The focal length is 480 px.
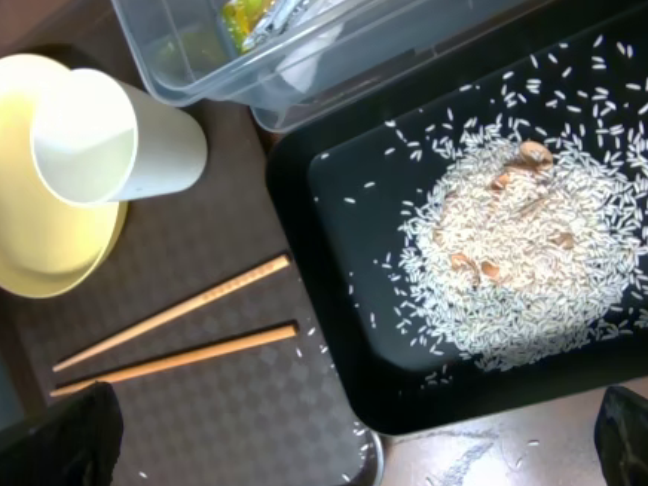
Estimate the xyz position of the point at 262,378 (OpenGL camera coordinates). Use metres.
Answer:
(-0.043, -0.096, -0.345)

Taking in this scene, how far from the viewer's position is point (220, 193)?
13.59 inches

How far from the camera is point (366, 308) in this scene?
1.026ft

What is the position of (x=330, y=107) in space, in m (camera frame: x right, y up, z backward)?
(0.004, 0.080, -0.286)

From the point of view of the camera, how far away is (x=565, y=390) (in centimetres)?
24.6

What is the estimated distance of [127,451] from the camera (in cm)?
39.7

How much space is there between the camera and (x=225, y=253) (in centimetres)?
34.8

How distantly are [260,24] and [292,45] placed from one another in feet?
0.289

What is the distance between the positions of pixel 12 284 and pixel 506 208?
0.382m

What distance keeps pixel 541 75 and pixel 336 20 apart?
0.421ft

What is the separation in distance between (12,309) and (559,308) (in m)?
0.436

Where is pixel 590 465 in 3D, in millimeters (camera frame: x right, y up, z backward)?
(158, -132, -273)

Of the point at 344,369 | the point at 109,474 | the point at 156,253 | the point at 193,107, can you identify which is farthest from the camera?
the point at 156,253

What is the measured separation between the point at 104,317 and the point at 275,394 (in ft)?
0.516

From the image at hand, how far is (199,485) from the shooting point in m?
0.374

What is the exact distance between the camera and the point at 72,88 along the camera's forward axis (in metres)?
0.281

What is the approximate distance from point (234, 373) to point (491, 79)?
261mm

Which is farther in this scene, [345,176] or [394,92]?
[345,176]

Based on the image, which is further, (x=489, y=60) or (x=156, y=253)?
(x=156, y=253)

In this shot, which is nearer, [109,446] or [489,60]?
[109,446]

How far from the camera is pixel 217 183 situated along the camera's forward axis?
13.61 inches

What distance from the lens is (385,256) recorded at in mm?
305

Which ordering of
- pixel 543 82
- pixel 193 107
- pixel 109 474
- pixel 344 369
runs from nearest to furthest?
pixel 109 474, pixel 543 82, pixel 344 369, pixel 193 107
